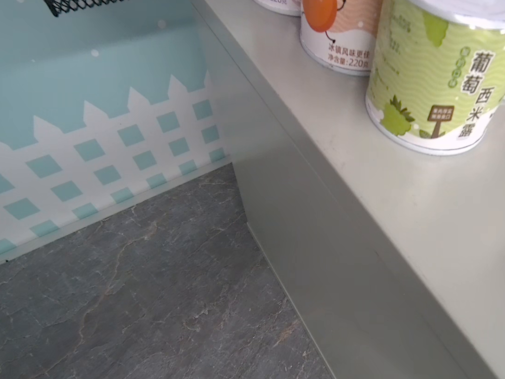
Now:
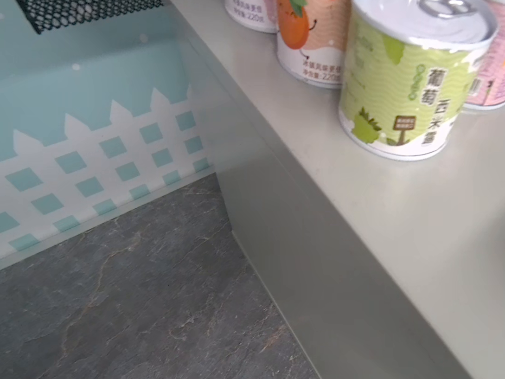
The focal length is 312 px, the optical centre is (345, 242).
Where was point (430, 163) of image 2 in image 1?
[464, 158]
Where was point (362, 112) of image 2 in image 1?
[393, 100]
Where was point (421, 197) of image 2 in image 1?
[456, 195]
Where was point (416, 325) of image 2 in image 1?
[450, 338]
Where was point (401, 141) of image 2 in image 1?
[435, 133]
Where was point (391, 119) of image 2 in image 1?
[426, 109]
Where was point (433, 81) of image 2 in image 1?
[477, 66]
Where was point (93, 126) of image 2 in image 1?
[111, 113]
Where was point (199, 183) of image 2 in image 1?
[215, 173]
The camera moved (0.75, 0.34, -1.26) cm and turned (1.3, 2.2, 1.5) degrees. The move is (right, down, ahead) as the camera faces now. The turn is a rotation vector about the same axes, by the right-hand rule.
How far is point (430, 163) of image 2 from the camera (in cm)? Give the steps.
Same point in image 1: (464, 158)
Lens distortion: small, but non-square pixels can throw off triangulation
Depth by eye ≈ 18.9 cm
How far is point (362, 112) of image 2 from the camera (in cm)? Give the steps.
Same point in image 1: (393, 100)
Lens distortion: small, but non-square pixels can throw off triangulation
Depth by eye ≈ 17.5 cm
